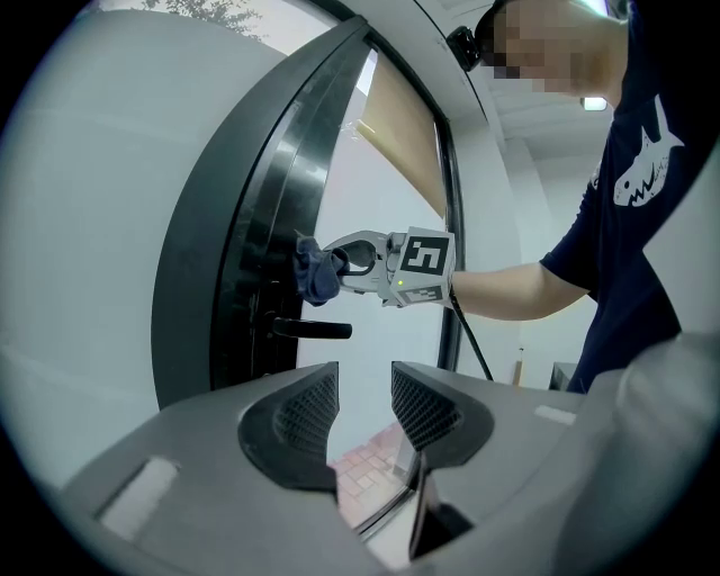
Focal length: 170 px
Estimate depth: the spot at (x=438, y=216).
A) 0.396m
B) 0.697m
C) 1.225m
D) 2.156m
B
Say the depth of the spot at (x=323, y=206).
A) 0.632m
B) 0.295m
B
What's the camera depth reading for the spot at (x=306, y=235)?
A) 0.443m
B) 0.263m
B
